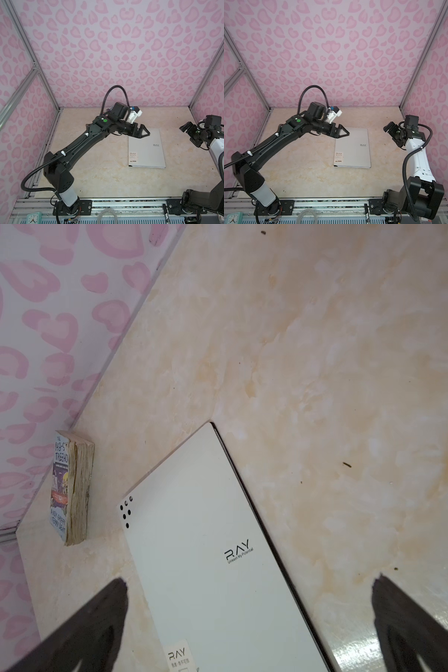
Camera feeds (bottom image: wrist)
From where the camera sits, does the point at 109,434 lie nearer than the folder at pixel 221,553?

No

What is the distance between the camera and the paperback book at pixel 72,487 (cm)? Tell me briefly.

51.4 cm, roughly.

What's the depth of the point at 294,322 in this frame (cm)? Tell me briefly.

About 26.3 cm.

